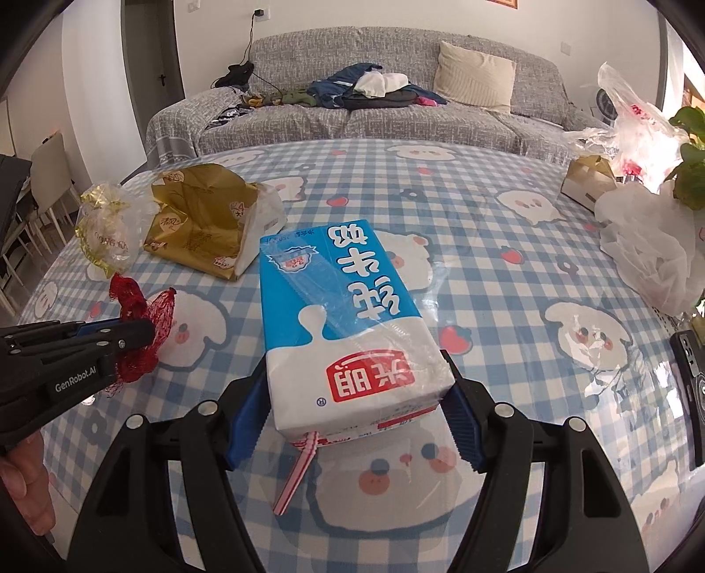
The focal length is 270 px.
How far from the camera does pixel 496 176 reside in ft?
1.14

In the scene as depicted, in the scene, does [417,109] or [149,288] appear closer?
[149,288]

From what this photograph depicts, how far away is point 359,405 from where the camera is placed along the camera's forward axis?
84 millimetres

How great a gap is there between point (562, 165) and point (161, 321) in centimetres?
71.1

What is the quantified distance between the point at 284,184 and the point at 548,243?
0.32m

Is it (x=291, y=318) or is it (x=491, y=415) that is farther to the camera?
(x=291, y=318)

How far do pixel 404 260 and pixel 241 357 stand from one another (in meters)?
0.15

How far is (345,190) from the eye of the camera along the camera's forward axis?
1.005 ft

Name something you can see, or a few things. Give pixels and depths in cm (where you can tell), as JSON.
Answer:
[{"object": "red-striped straw", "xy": [295, 472]}, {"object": "blue-and-white rectangular milk carton", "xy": [339, 309], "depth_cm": 11.0}]

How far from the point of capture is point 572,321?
0.17m

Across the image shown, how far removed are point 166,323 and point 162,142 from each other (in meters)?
1.18

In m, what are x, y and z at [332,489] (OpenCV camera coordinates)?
(-0.014, 0.102, 0.110)

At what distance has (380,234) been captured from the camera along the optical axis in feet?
0.80

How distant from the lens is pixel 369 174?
13.25 inches

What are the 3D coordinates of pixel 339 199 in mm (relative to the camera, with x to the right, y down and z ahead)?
(-22, -98, 291)

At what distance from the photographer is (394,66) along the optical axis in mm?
1079

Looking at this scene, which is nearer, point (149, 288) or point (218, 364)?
point (218, 364)

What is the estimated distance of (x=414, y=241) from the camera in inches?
9.39
